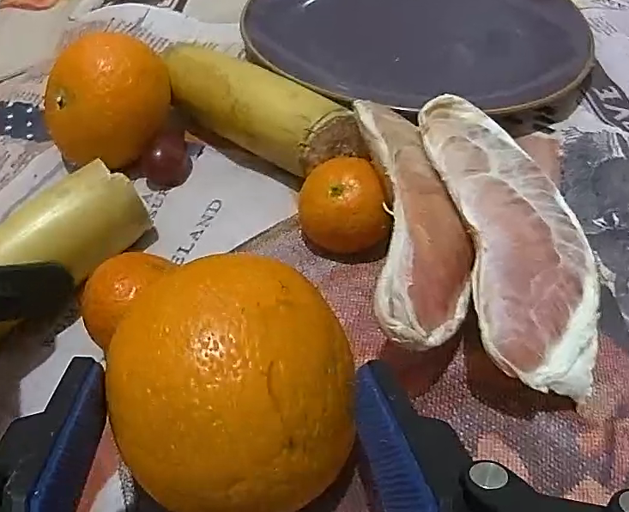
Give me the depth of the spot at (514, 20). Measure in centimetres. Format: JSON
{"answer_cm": 26.9}

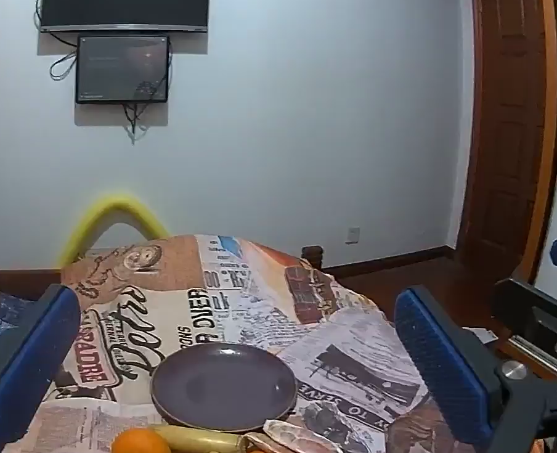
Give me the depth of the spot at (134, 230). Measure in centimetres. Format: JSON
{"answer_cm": 164.7}

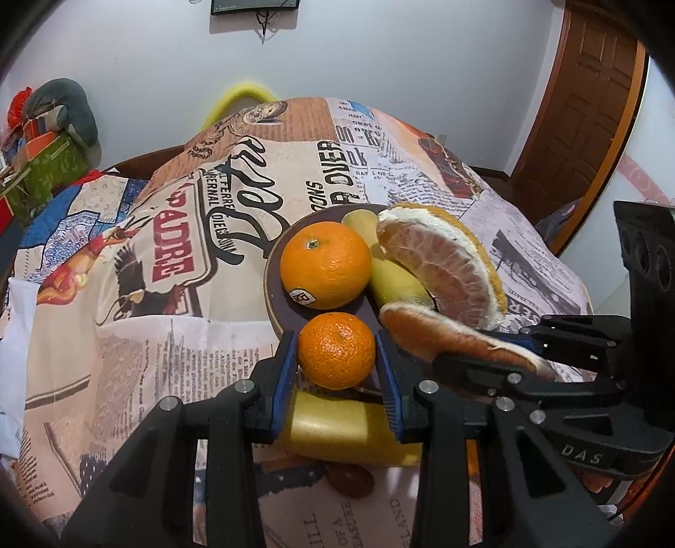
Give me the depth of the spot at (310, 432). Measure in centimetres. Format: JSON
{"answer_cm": 10.6}

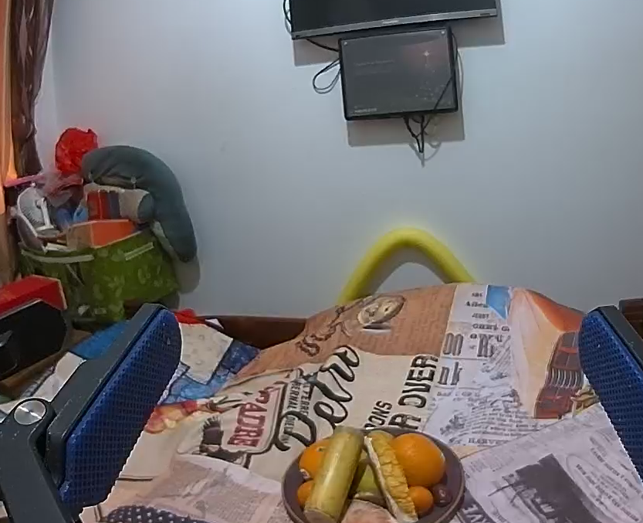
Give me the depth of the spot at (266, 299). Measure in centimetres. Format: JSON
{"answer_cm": 200.1}

